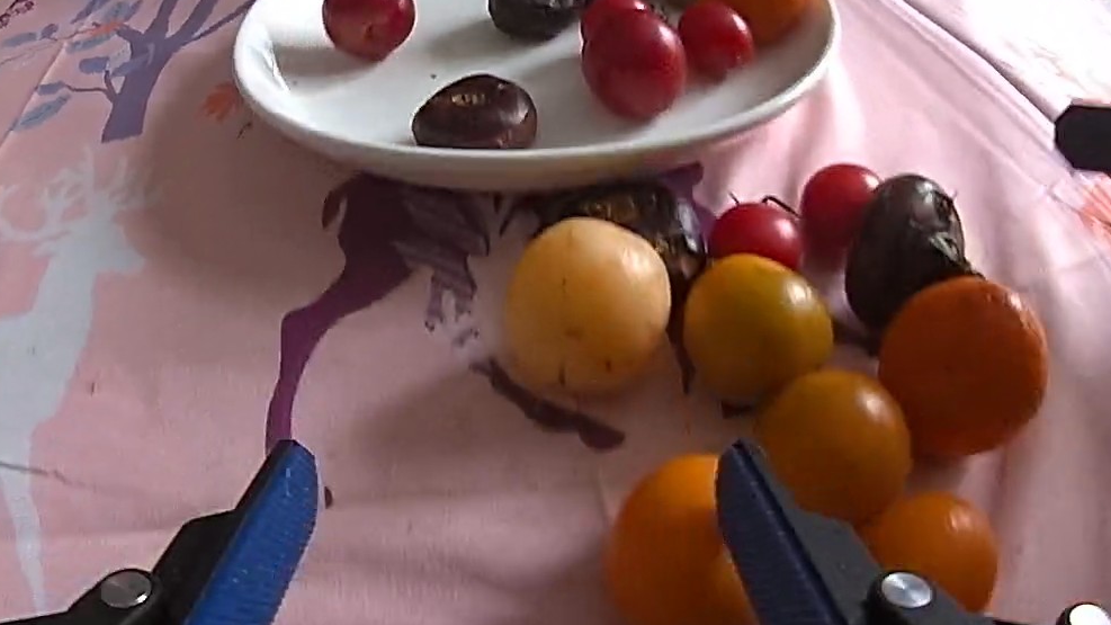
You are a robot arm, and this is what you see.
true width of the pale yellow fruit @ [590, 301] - 4 cm.
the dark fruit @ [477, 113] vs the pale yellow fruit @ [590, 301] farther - The dark fruit.
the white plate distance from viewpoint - 27 cm.
